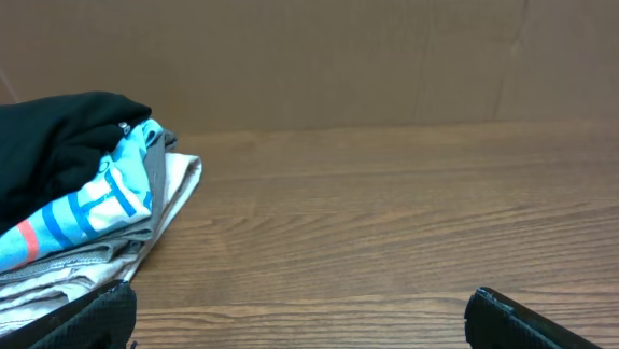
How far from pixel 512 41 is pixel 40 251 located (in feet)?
2.198

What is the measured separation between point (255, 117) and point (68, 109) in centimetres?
31.5

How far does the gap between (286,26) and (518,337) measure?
1.723 ft

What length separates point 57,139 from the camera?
302 millimetres

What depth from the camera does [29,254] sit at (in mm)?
271

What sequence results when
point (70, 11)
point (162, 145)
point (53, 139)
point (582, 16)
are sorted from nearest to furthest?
point (53, 139), point (162, 145), point (70, 11), point (582, 16)

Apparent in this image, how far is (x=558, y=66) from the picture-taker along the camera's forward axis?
586 mm

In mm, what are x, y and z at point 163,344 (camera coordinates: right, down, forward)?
(-114, 132, 267)

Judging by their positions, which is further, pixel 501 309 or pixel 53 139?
pixel 53 139

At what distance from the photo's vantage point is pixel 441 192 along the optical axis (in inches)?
17.36

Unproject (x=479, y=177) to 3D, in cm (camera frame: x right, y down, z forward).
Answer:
(22.7, 0.4, 47.0)

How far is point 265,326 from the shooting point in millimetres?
279

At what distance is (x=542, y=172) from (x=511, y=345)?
48.6 centimetres

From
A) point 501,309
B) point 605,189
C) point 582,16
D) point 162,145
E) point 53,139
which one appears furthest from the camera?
point 582,16

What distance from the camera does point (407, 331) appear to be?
0.273m

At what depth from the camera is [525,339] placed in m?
0.072

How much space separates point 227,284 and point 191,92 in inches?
14.42

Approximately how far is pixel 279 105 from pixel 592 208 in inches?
17.77

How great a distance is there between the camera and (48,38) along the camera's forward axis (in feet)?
1.683

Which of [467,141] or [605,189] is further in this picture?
[467,141]

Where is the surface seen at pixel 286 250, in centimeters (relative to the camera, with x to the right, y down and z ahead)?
(-2.3, 7.7, 35.6)

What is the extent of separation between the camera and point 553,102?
0.623 metres

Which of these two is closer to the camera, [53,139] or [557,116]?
[53,139]
